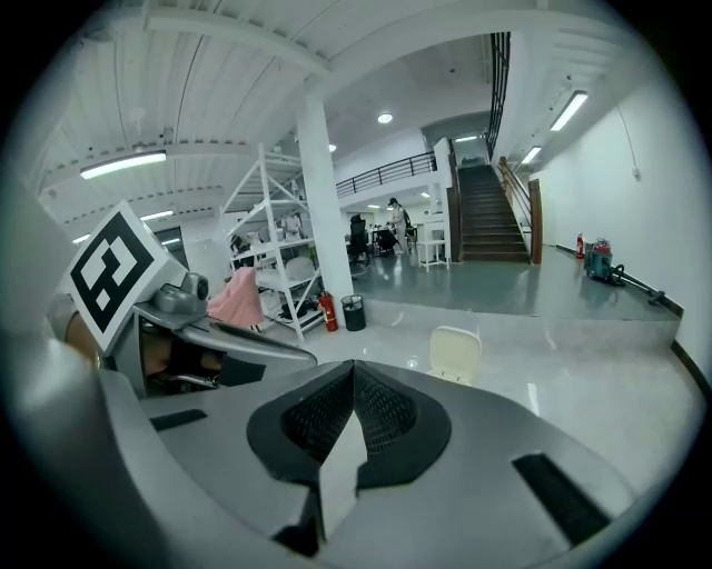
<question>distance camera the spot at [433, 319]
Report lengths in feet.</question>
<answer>The depth is 4.5 ft.</answer>
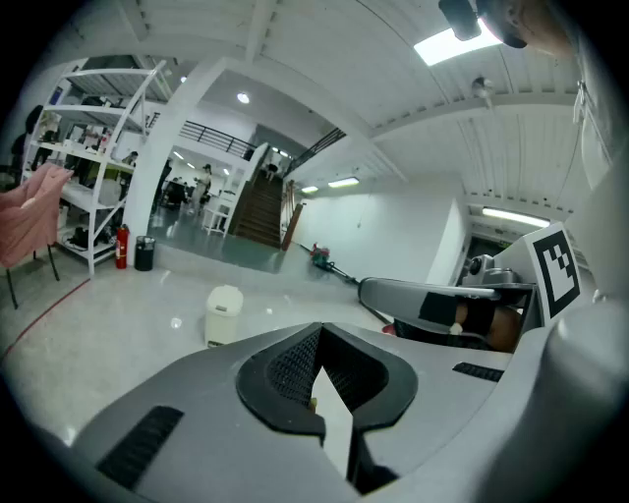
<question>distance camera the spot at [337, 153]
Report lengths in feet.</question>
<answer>The depth is 9.6 ft.</answer>
